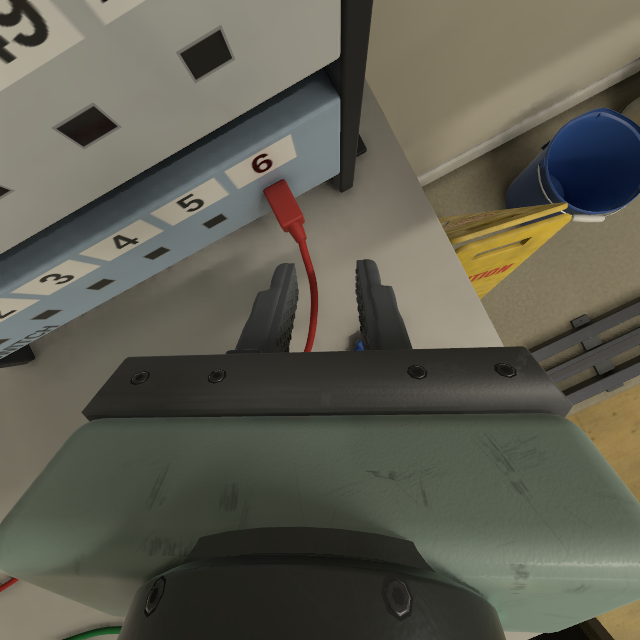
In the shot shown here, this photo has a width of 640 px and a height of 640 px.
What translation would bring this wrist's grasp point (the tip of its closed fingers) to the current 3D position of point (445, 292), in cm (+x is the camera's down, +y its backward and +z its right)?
(0.2, -6.9, 9.7)

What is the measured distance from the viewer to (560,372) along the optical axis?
1038mm

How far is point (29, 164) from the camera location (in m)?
0.090

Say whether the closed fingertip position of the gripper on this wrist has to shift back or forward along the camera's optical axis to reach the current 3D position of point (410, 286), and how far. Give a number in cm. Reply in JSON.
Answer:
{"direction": "forward", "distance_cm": 7.0}

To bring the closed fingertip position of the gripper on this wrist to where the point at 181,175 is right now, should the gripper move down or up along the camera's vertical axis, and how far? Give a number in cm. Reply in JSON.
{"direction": "up", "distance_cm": 4.4}

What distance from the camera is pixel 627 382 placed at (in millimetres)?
1051

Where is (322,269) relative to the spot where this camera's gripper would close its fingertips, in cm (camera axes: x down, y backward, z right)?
(-1.7, -7.5, -0.2)

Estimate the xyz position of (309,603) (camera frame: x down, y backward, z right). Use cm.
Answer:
(3.2, -3.3, -0.1)

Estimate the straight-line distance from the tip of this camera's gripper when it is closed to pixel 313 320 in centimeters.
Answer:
3.4

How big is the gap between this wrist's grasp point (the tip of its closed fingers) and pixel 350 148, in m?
0.082

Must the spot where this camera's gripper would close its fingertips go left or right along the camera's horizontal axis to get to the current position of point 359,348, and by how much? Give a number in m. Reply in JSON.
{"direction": "right", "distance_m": 0.027}

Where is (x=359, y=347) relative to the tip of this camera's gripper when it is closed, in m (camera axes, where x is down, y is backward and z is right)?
(0.045, -0.062, 0.027)

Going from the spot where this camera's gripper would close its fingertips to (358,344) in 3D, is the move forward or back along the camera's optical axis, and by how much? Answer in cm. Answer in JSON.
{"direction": "forward", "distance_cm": 6.1}

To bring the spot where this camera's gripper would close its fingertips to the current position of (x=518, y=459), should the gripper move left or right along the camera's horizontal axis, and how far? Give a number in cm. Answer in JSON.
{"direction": "right", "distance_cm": 3.2}

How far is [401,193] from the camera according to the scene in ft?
0.758

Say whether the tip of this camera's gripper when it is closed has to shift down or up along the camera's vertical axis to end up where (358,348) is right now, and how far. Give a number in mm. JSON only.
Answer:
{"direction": "down", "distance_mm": 46}

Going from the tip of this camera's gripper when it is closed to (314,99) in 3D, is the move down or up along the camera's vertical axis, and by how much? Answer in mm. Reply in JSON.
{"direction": "up", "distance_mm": 76}
